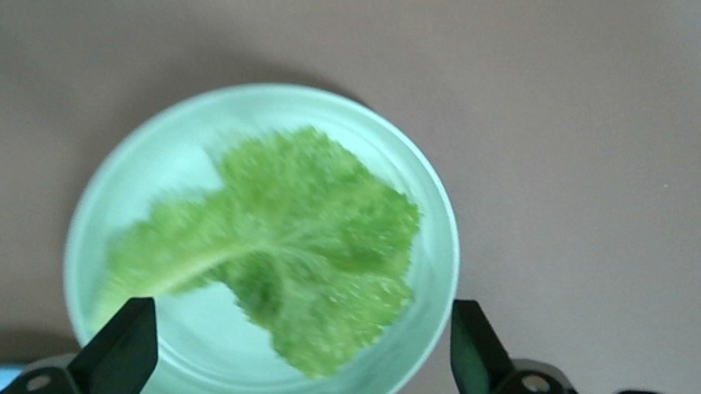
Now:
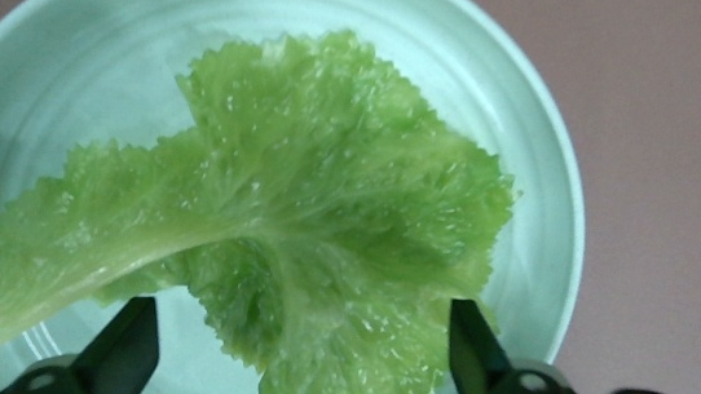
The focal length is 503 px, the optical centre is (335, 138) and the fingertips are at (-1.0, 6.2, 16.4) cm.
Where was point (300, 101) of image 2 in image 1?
[286, 170]
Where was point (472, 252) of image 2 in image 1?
[398, 252]
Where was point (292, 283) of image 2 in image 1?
[287, 276]
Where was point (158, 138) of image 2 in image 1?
[206, 198]
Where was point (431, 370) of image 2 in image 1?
[374, 325]
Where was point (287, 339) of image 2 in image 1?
[285, 307]
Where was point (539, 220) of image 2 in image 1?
[435, 230]
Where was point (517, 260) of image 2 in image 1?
[426, 255]
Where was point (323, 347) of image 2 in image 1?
[306, 311]
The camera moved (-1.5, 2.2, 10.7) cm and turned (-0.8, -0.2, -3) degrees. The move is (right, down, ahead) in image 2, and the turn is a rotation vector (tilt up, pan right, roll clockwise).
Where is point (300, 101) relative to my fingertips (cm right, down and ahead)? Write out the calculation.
Same point in image 1: (286, 170)
Lens distortion: small
Without the rotation = (286, 170) rotated by (0.8, 0.2, 3) degrees = (286, 160)
Disparity in y = 160 - 101 = 59 px
Pixels from centre = 160 - 138 = 22 px
Depth = (focal length · move down - pixels from centre · move ahead) / disparity = (503 · 2.2 - 22 · 10.7) / 59 = (1106.6 - 235.4) / 59 = 871.2 / 59 = 14.8 cm
Right of the camera = (x - centre x) · depth / focal length = (300 - 335) · 14.8 / 503 = -1.0 cm
Down from the camera = (y - centre y) · depth / focal length = (101 - 138) · 14.8 / 503 = -1.1 cm
Offset = (right, down, depth) - fingertips = (-1.0, -1.1, 14.8) - (-1.0, 6.2, 16.4) = (0.0, -7.3, -1.6) cm
If I closed now, would that point be between the fingertips? no
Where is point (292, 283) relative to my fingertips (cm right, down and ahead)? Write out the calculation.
Same point in image 1: (287, 276)
Lens distortion: small
Without the rotation = (287, 276) rotated by (0.8, 0.2, 3) degrees = (282, 266)
Disparity in y = 266 - 283 = -17 px
Pixels from centre = 266 - 138 = 128 px
Depth = (focal length · move down - pixels from centre · move ahead) / disparity = (503 · 2.2 - 128 · 10.7) / (-17) = (1106.6 - 1369.6) / (-17) = -263 / (-17) = 15.5 cm
Right of the camera = (x - centre x) · depth / focal length = (292 - 335) · 15.5 / 503 = -1.3 cm
Down from the camera = (y - centre y) · depth / focal length = (283 - 138) · 15.5 / 503 = 4.5 cm
Offset = (right, down, depth) - fingertips = (-1.3, 4.5, 15.5) - (-1.0, 6.2, 16.4) = (-0.3, -1.7, -0.9) cm
If I closed now, would that point be between the fingertips? no
